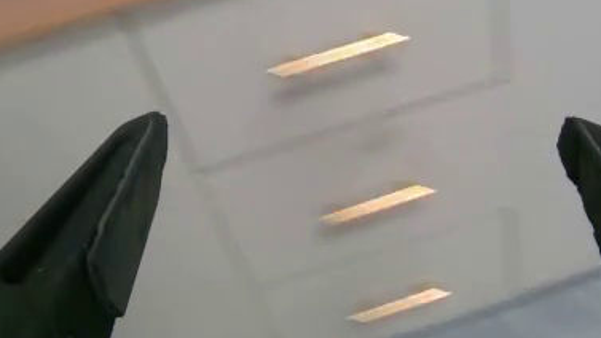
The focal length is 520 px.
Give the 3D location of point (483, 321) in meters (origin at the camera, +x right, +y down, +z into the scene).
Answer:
(0.325, 0.269, 0.923)

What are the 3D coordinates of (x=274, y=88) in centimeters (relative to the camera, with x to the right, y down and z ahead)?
(-2.8, -9.1, 58.3)

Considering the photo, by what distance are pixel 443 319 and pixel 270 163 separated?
0.50m

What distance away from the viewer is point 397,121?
0.64 m

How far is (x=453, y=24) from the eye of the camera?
56.6 cm

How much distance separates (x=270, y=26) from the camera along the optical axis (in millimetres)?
535

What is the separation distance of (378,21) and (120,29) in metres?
0.26

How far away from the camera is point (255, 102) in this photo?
59.1cm

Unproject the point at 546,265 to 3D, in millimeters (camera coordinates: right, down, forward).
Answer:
(429, 168, 899)

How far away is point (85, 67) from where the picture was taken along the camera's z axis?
533mm

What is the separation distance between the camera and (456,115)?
0.65 meters

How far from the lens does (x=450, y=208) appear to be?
754mm

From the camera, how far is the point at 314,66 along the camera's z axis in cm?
57.1

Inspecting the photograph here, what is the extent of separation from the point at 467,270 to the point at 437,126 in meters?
0.32

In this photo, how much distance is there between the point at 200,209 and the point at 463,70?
36.8cm

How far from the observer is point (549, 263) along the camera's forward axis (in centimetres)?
89.7

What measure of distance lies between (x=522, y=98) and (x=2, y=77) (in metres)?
0.59

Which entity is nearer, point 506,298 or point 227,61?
point 227,61

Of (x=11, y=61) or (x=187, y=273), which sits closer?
(x=11, y=61)

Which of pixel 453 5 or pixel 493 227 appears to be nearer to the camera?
pixel 453 5

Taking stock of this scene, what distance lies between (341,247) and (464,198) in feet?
0.63
